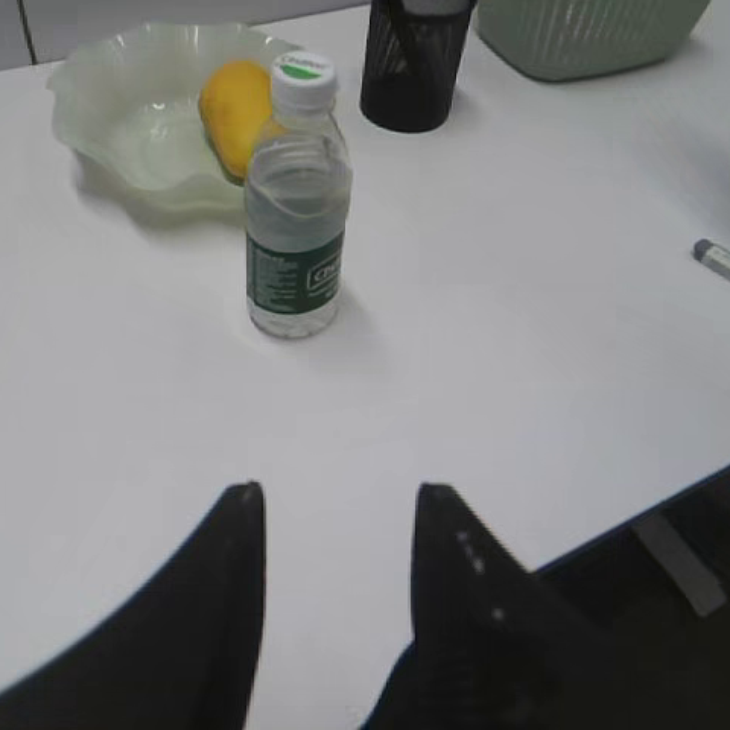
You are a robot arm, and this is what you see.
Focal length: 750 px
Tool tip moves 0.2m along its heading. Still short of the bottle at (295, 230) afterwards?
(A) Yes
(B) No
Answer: (A)
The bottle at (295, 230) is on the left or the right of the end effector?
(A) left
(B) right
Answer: (A)
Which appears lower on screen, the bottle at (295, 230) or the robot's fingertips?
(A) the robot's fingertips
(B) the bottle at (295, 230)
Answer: (A)
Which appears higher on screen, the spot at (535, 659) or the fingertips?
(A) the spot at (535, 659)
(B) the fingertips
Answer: (B)
